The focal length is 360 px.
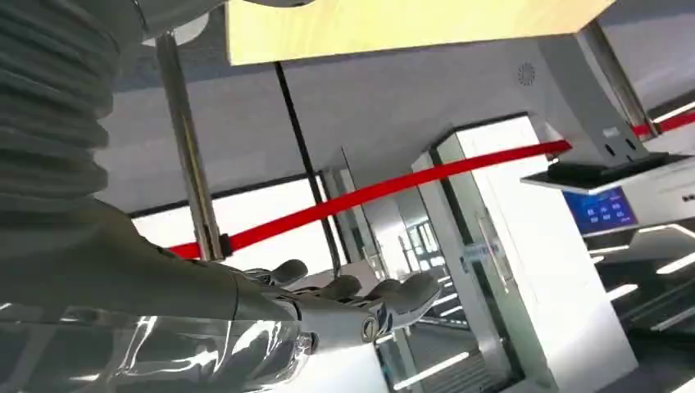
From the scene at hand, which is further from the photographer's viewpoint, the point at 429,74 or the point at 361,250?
the point at 361,250

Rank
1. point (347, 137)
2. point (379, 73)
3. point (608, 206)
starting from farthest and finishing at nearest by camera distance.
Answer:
point (608, 206) → point (347, 137) → point (379, 73)

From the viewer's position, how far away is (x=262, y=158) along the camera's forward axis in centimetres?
277.0

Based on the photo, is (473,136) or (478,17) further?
(473,136)

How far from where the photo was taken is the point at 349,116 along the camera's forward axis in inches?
99.77

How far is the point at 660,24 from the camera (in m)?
2.737

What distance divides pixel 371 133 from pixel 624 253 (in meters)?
6.860

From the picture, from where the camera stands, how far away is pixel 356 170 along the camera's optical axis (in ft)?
12.707

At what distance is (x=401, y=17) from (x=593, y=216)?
8.208 m

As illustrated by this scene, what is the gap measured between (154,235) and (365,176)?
2254 millimetres

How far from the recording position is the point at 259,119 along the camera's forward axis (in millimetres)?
2181

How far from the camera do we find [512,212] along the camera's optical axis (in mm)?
3393

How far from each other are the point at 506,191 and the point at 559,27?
306.9cm

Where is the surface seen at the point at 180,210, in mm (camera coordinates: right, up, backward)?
(-1452, -92, -3067)

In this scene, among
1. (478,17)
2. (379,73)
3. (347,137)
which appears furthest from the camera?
(347,137)

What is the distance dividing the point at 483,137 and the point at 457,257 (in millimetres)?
1416

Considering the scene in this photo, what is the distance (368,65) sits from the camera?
1992 mm

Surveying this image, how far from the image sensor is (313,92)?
2077 mm

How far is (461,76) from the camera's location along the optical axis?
249.8cm

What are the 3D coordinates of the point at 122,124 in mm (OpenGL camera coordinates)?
(-1162, 385, -1812)

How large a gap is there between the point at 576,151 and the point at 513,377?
3.189 metres

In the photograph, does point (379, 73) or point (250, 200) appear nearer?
point (379, 73)

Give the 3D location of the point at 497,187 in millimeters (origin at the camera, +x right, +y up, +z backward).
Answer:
(1440, 120, -3421)
